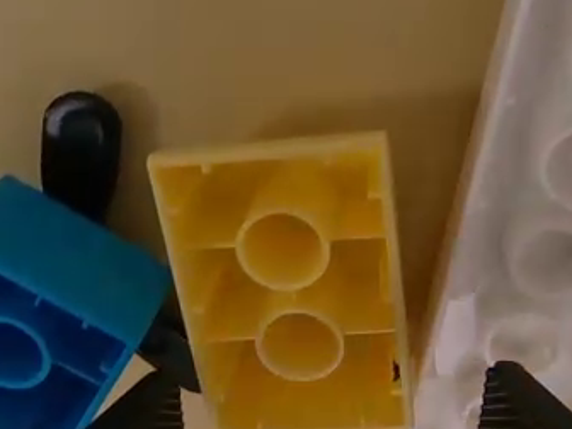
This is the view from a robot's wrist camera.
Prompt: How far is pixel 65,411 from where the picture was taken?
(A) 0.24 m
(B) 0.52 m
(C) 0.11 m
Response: C

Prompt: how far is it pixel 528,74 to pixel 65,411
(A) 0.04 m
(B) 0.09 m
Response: B

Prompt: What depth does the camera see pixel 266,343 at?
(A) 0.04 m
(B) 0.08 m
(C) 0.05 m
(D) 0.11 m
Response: D

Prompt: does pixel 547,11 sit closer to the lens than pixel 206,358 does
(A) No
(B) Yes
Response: B

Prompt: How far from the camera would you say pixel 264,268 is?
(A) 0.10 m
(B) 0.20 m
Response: A

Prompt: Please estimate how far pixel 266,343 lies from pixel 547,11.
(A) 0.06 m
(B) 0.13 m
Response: A

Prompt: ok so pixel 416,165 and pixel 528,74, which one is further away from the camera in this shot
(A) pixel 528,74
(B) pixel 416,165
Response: B

